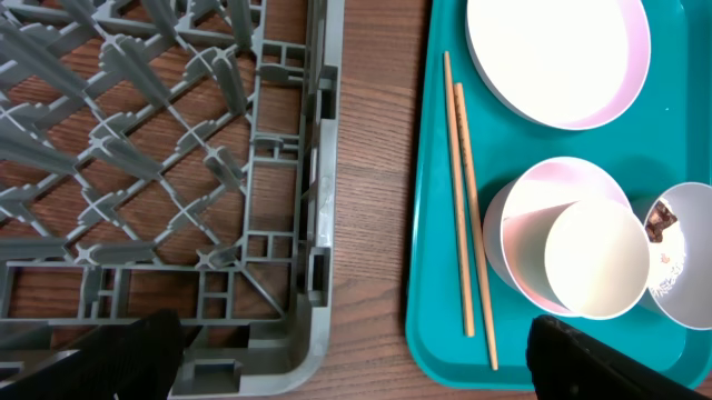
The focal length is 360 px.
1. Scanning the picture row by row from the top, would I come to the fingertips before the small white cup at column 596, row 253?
No
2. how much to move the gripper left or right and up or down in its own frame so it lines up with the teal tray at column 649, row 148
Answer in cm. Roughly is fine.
29 centimeters right, 4 centimeters down
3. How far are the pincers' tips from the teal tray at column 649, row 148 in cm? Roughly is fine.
About 40 centimeters
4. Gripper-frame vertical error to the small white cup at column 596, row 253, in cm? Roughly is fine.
6 centimeters down
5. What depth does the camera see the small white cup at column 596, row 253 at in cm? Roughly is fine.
About 23 centimeters
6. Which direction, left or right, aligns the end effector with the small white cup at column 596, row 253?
Right
